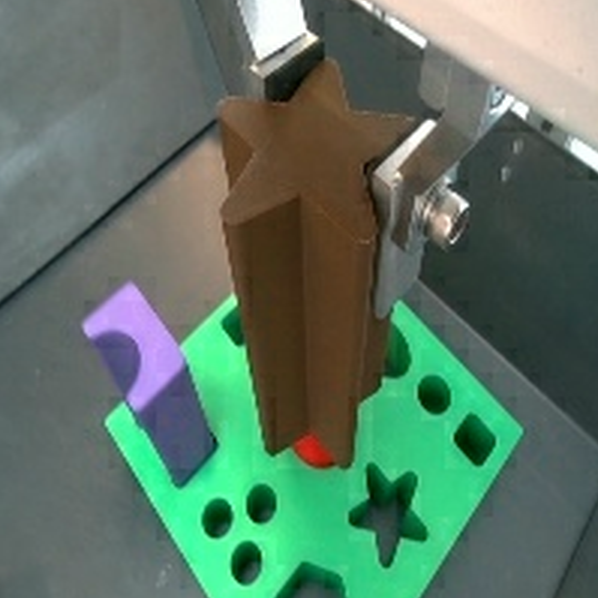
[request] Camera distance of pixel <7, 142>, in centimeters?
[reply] 46.7
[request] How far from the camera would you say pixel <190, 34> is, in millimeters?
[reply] 557
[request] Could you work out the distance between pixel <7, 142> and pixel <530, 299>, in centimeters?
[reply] 49.8
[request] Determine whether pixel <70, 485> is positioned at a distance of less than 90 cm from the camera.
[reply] yes
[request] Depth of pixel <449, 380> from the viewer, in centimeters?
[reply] 37.1
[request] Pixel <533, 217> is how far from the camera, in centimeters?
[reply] 36.4
